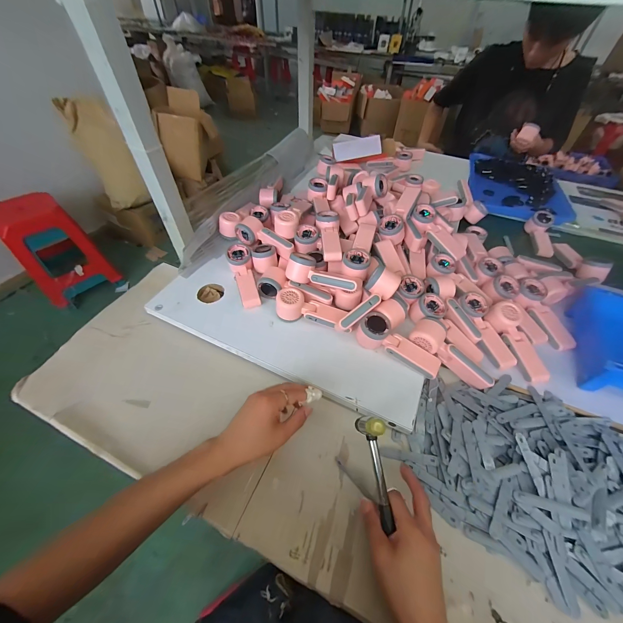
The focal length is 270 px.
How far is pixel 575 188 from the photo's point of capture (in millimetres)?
1068

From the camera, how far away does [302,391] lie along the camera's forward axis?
1.347 feet

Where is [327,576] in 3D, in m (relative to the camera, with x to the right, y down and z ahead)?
(0.022, 0.360, 0.366)

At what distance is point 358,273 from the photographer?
0.556 m

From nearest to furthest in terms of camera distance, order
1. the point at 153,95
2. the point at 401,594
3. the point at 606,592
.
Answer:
the point at 401,594, the point at 606,592, the point at 153,95

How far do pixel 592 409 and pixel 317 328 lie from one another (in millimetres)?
581

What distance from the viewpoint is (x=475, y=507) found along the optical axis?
1.329ft

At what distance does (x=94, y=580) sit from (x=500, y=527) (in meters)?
0.518

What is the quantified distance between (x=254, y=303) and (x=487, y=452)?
1.650 ft

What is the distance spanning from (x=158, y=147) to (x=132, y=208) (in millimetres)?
1393

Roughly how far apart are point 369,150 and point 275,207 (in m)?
0.471

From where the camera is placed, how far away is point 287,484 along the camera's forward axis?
0.431 metres

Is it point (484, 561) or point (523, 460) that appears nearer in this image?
point (484, 561)

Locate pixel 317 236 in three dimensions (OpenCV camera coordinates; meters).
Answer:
(0.014, -0.175, 0.627)

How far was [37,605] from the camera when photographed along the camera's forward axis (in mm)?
262

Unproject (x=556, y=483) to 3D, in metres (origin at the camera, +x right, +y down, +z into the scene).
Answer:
(0.368, 0.258, 0.405)

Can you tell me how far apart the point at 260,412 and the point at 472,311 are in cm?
47.4

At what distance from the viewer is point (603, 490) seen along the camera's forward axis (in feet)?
1.322

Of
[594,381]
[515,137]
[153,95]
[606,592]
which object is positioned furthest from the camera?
[153,95]

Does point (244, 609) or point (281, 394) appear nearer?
point (281, 394)

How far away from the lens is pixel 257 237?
2.196ft

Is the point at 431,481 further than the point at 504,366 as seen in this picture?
No

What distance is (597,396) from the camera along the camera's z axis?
0.546 metres
